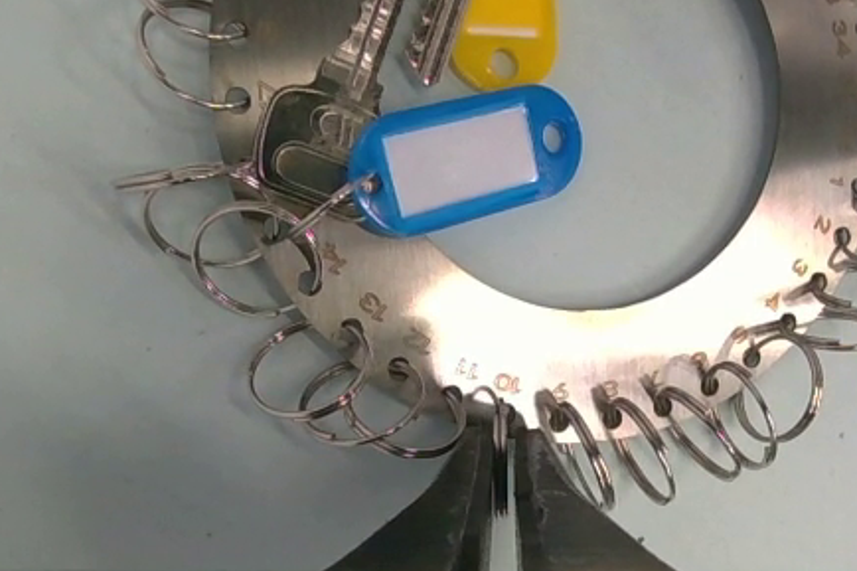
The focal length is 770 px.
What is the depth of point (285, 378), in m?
0.14
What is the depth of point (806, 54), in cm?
16.5
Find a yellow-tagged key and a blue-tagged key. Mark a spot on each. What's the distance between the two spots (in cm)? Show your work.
Yellow-tagged key: pixel (506, 46), depth ≈ 15.3 cm
Blue-tagged key: pixel (435, 168), depth ≈ 14.6 cm
Offset across the image ≈ 2.9 cm
Depth offset = 15.3 - 14.6 = 0.7 cm
Total distance = √(offset across the image² + depth offset²) = √(2.9² + 0.7²) = 3.0 cm
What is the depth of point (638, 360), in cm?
16.0
